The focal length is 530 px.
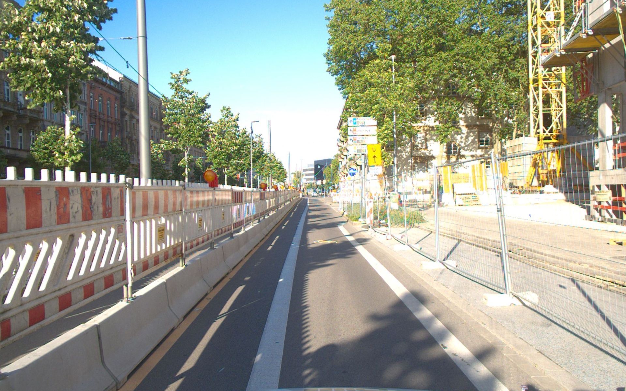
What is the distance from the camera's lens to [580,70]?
2516cm

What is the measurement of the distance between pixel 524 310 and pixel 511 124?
55.9 meters

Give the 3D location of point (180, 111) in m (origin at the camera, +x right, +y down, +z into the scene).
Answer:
(-5.35, -3.00, 20.43)

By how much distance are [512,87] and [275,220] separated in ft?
122

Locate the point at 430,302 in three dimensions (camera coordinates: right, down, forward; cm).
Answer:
(164, 154, 770)

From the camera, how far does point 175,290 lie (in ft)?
21.0

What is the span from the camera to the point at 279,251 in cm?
1435

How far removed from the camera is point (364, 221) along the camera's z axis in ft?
79.8

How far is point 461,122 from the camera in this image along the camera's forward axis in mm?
58877

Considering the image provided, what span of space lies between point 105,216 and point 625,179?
23710 millimetres

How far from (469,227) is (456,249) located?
6.18 meters

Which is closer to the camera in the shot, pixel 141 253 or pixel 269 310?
pixel 141 253

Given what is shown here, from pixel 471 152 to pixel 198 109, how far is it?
146ft

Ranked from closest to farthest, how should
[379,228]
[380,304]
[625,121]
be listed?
1. [380,304]
2. [379,228]
3. [625,121]

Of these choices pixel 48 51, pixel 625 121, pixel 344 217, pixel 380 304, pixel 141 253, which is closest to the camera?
pixel 141 253

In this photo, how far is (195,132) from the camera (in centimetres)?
2035

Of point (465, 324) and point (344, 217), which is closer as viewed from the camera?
point (465, 324)

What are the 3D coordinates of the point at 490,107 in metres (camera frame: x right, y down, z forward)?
(17.50, -8.27, 53.51)

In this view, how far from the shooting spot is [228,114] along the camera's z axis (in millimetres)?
30263

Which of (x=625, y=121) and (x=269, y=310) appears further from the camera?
(x=625, y=121)

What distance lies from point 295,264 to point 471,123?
51.1m

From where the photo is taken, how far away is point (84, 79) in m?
10.1

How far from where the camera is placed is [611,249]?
11.7m
